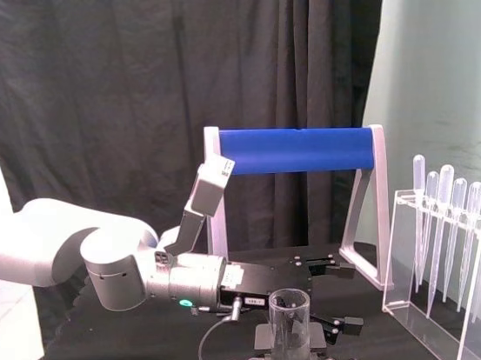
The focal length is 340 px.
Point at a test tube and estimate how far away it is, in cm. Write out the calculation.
Pixel: (289, 303)
Edge pixels: (272, 347), (308, 345)
Apparent size = sqrt((308 - 272)^2 + (347 - 345)^2) = 36 px
Physical size ≈ 1.6 cm
Depth = focal length * physical size / apparent size = 340 * 1.6 / 36 = 15.1 cm
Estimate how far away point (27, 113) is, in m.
1.138
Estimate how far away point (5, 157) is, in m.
1.192
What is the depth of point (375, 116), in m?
1.295
